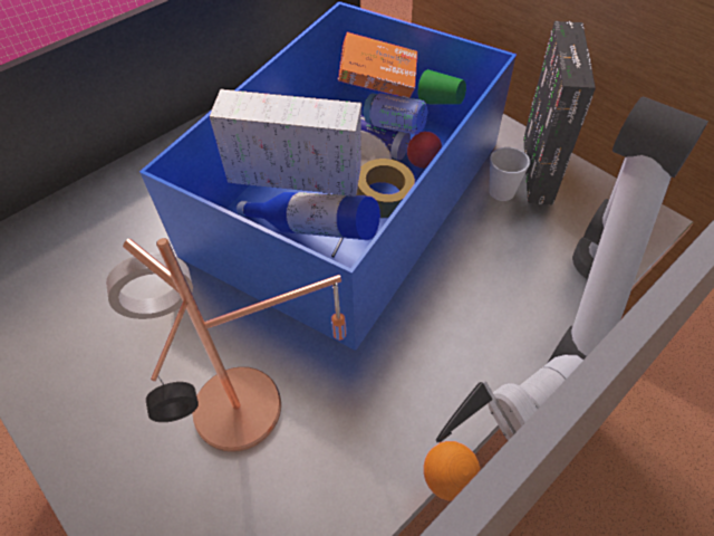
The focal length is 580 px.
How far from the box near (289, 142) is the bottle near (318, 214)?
Around 14.9 cm
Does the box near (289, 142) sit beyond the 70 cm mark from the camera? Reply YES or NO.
YES
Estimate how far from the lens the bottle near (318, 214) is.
Around 99.2 cm
